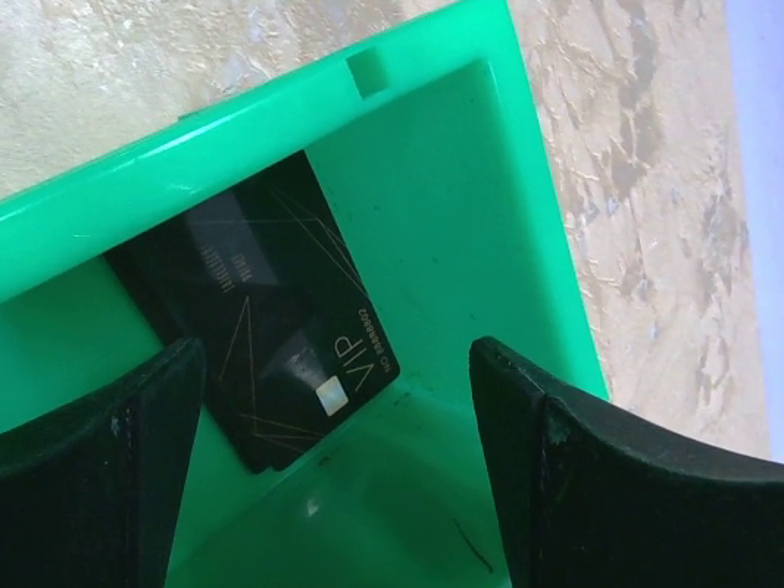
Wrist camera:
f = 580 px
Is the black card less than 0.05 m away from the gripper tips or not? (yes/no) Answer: Yes
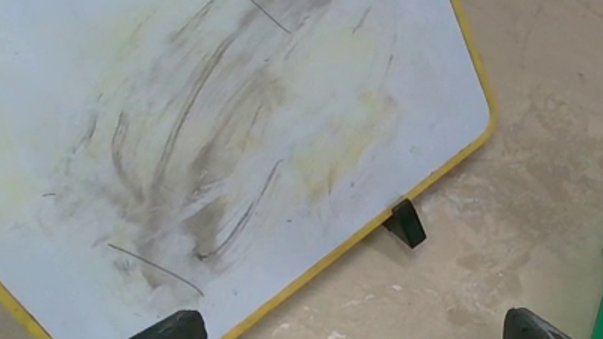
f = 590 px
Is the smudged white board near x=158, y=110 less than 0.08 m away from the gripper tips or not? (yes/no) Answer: No
